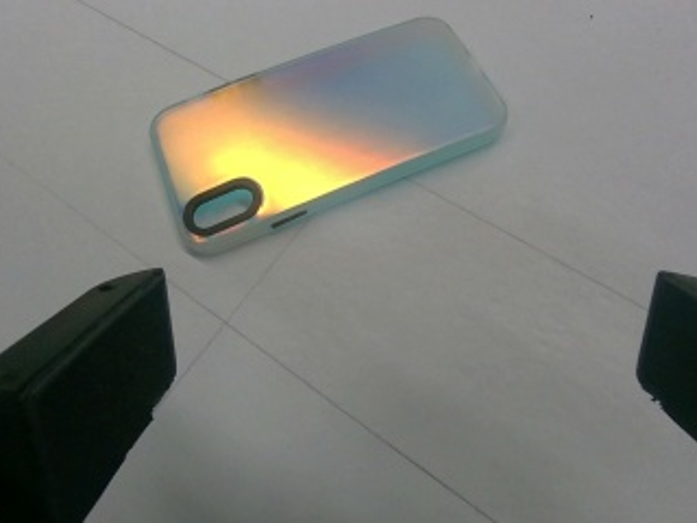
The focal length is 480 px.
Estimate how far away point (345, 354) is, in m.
0.18
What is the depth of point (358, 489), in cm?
16.0
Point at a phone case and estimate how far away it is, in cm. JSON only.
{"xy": [329, 129], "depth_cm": 20.9}
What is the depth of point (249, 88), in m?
0.22
